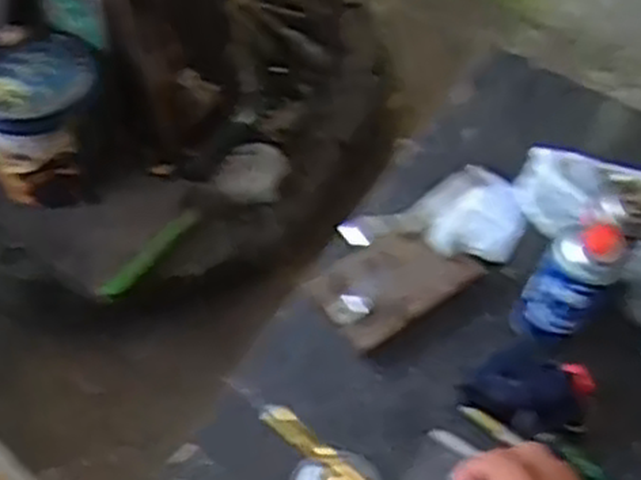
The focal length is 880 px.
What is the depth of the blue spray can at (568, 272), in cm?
91.0
